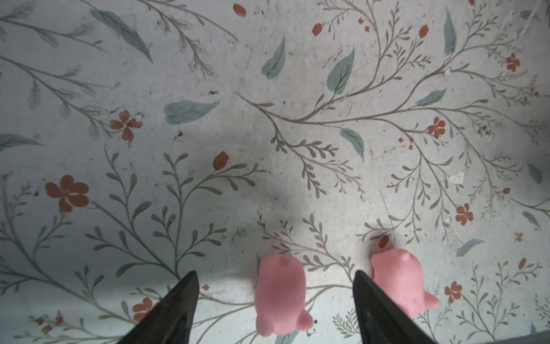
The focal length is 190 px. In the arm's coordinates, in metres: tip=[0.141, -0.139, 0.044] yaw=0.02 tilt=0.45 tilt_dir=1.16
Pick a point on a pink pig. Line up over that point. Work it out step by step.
Pink pig: pixel (281, 294)
Going straight down, the gripper lands at: (267, 263)
Gap right in the image: about 0.007 m
Gap up in the image: about -0.015 m
Image right, in the arm's axes = (cos(yaw), sin(yaw)) = (cos(0.02), sin(0.02)) = (1.000, 0.020)
Image up, in the arm's axes = (-sin(yaw), cos(yaw)) = (-0.020, 1.000)
Move = gap right * image right + gap up * image up = 0.007 * (1.000, 0.020) + (-0.015) * (-0.020, 1.000) = (0.007, -0.015) m
Target = tip + move = (0.141, -0.139) + (0.007, -0.015) = (0.148, -0.154) m
Length of the move = sqrt(0.007^2 + (-0.015)^2) = 0.017 m
Lined up before the move (within 0.02 m)? 0.017 < 0.02, so yes
